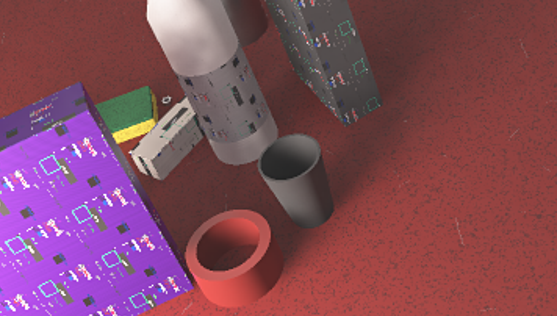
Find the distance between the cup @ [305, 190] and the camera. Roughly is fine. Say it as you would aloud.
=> Forty-five inches
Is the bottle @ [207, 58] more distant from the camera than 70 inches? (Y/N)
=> N
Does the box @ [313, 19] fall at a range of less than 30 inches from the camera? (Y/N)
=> N
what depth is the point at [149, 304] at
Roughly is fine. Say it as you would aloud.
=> Forty-six inches
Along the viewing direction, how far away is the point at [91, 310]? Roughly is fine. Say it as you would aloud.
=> Forty-five inches
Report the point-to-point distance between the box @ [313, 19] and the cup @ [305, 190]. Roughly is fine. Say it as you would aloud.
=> Eight inches
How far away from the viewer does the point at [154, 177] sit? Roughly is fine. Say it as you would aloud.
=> Fifty-three inches
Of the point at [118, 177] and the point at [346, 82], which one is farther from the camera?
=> The point at [346, 82]
